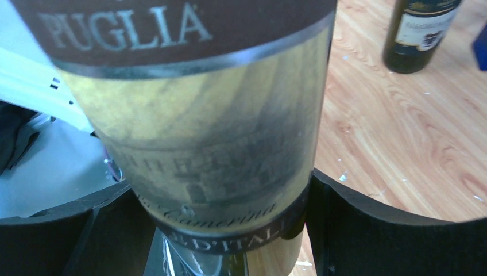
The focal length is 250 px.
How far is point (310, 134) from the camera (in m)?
0.08
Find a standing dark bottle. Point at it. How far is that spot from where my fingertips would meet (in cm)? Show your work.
Where the fingertips would meet: at (231, 169), depth ≈ 14.9 cm
Standing dark bottle: at (418, 31), depth ≈ 33.5 cm
Ahead = object depth − fingertip depth = 33.5 − 14.9 = 18.6 cm
Right of the fingertips ≈ 24.9 cm
Down from the fingertips ≈ -16.3 cm
Straight-line distance = √(ahead² + right² + down²) = √(18.6² + 24.9² + (-16.3)²) = 35.1 cm
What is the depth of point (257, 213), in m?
0.08
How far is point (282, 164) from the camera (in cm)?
7.3
